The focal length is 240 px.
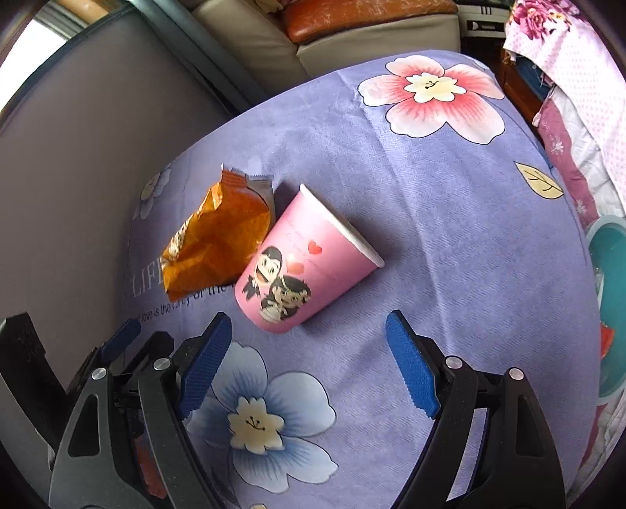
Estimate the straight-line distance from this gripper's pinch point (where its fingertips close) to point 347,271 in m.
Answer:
0.033

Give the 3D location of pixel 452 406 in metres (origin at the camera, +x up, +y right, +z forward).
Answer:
(-0.045, 0.042, 0.051)

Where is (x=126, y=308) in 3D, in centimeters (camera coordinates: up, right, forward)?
(-9.2, -30.1, 30.5)

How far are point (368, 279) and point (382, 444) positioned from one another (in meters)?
0.132

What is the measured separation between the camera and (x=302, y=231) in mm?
131

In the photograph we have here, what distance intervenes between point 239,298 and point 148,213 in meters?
0.306

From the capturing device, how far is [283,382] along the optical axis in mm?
178

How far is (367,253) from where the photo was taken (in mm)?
128

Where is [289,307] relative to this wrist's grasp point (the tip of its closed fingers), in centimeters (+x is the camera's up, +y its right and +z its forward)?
(0.3, -1.3, 1.4)

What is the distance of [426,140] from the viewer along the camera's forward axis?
0.171m

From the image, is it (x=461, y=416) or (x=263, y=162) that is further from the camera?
(x=263, y=162)

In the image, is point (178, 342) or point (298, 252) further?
point (178, 342)

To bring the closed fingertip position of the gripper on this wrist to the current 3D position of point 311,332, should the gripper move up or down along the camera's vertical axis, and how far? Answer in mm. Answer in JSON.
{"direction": "down", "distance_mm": 26}

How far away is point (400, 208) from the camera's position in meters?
0.174

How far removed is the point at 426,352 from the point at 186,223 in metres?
0.154

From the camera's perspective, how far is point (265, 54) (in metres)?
0.607

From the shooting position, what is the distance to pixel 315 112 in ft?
0.775

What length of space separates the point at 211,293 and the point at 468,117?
304mm

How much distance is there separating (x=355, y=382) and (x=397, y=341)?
0.079m

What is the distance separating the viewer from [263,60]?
24.86 inches

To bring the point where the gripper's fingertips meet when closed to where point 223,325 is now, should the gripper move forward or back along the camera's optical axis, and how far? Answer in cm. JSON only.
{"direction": "back", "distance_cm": 2.6}

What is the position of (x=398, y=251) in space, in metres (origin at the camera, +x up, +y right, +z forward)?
(0.001, 0.065, 0.168)

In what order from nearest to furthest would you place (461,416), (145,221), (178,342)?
(461,416) → (178,342) → (145,221)

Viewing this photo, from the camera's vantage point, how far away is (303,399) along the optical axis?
16.8cm

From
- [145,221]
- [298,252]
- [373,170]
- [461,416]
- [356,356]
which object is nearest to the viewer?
[461,416]

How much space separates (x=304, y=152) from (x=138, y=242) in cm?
31.0

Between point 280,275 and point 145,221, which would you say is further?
point 145,221
